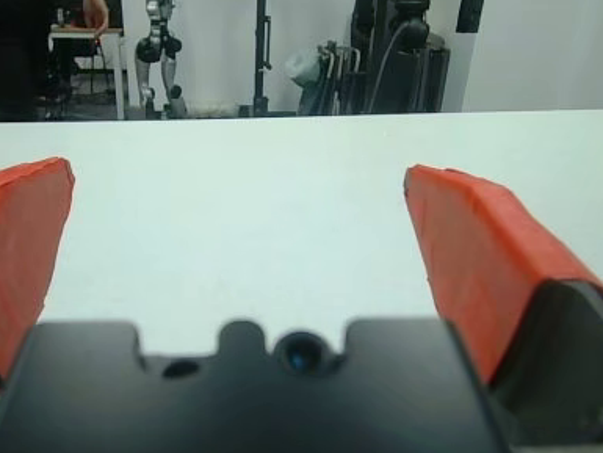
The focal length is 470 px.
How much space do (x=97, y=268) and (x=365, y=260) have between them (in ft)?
0.558

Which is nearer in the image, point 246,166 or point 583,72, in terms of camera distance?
point 246,166

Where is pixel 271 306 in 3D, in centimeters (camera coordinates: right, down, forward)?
(-1.6, 4.3, 25.6)

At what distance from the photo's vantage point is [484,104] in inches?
105.85

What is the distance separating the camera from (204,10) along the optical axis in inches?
117.32

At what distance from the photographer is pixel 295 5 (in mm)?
3017

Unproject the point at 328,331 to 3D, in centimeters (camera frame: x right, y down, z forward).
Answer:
(1.3, 5.3, 24.2)

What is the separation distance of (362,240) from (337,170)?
17.3 cm

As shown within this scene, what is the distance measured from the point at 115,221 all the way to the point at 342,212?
0.181 metres

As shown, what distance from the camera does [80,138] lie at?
563mm

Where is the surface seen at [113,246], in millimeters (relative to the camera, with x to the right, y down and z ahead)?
(-125, 14, 303)

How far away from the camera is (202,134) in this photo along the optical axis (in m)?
0.631

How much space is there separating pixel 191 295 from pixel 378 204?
0.694 feet

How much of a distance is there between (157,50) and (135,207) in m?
2.752

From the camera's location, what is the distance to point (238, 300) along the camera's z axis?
0.846ft

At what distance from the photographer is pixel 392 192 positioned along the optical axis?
45.1 cm

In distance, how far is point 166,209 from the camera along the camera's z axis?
0.370 meters

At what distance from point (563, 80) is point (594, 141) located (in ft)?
7.558

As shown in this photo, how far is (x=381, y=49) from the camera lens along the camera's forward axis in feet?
6.309
